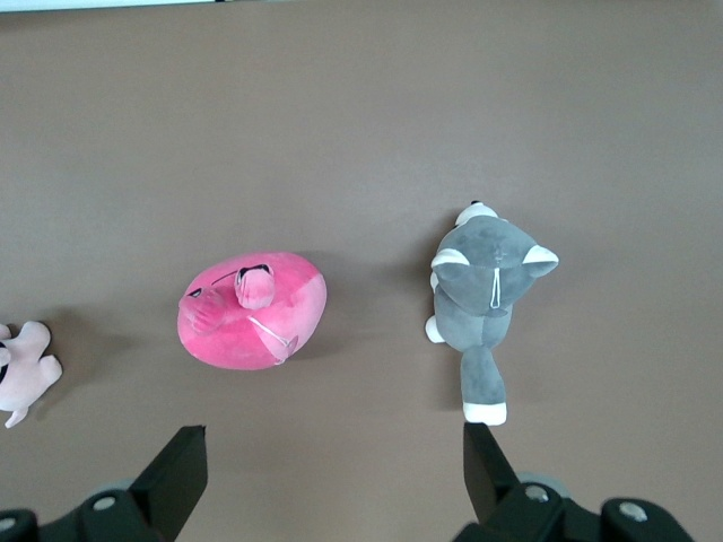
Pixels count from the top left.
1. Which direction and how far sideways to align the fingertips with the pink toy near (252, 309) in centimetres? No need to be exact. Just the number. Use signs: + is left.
11
